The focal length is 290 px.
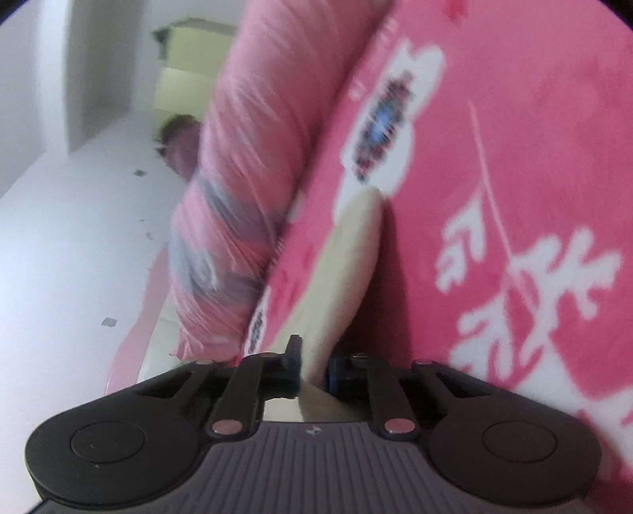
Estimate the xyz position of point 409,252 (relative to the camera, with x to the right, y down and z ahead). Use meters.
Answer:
(0.056, -0.012, 0.167)

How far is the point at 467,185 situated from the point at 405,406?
11.5cm

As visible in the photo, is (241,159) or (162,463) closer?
(162,463)

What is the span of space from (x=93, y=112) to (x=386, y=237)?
3.32 meters

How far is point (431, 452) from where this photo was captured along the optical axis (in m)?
0.05

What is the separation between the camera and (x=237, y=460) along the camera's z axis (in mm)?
46

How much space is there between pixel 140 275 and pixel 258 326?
3.620 ft

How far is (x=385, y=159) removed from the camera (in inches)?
10.11

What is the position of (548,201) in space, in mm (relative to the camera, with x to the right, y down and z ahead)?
(83, -25, 78)

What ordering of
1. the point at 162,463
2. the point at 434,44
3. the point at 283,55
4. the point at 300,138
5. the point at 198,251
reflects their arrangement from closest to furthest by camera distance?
1. the point at 162,463
2. the point at 434,44
3. the point at 283,55
4. the point at 300,138
5. the point at 198,251

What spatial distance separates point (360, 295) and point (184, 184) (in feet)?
6.94

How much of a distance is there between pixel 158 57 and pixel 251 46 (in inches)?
90.99

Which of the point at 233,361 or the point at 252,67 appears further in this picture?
the point at 233,361

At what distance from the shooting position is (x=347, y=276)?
16.9 cm

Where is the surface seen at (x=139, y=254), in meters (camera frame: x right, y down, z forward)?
(-1.029, -0.110, 1.517)

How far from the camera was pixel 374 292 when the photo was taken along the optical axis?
190 millimetres

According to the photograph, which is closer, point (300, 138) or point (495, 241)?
point (495, 241)

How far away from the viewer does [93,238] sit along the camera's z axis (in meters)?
1.45

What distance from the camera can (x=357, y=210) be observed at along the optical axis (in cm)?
20.7

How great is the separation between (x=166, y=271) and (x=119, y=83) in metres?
2.11

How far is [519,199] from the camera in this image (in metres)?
0.09

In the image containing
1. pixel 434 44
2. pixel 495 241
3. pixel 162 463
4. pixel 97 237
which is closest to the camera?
pixel 162 463

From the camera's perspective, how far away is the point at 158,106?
1765 millimetres
